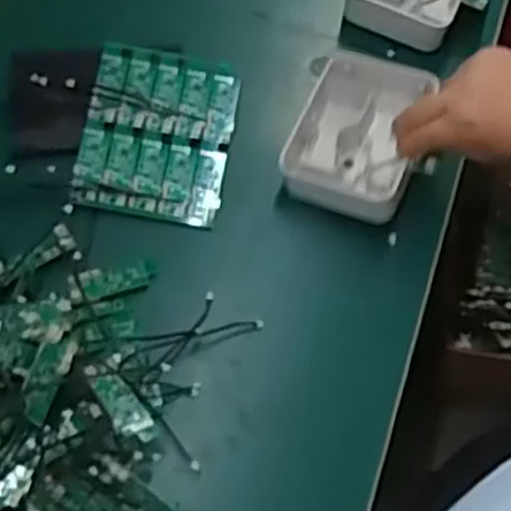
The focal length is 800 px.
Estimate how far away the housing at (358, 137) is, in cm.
66.6
